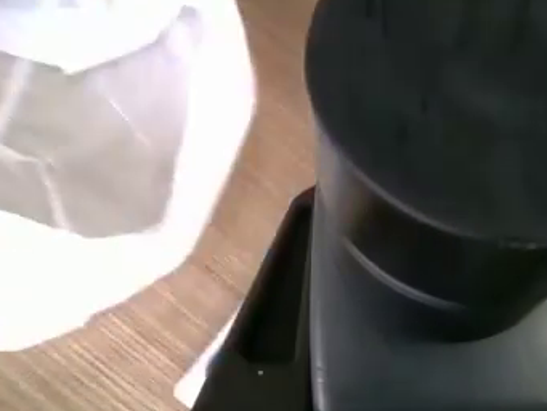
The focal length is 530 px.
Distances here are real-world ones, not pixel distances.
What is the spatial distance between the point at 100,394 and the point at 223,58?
7.88 inches

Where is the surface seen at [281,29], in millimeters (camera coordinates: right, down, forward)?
(8, -130, 397)

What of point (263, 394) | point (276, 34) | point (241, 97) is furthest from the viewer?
point (276, 34)

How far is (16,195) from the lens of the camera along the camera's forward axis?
0.331m

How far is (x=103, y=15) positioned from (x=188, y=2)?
0.056 metres

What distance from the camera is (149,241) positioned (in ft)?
0.930

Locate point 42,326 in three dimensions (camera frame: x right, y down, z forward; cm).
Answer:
(-10.6, 5.7, 26.4)

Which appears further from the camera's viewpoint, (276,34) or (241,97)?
(276,34)

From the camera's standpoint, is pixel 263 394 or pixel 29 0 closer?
pixel 263 394

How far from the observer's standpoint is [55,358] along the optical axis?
0.313 metres

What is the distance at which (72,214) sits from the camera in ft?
1.081

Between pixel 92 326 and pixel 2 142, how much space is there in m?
0.122

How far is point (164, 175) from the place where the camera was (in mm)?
338

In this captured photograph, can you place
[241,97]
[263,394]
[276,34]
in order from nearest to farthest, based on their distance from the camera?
1. [263,394]
2. [241,97]
3. [276,34]

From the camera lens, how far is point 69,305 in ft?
0.852

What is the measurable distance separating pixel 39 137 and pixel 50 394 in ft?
0.495

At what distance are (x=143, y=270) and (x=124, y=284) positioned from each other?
0.011 m

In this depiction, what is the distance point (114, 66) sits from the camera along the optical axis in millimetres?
363

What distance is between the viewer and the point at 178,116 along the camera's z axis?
1.153 ft

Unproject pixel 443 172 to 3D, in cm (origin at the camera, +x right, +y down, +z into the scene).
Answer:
(1.5, -0.3, 4.3)

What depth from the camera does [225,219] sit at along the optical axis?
0.347m

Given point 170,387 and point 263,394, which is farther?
point 170,387

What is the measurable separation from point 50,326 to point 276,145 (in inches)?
6.98
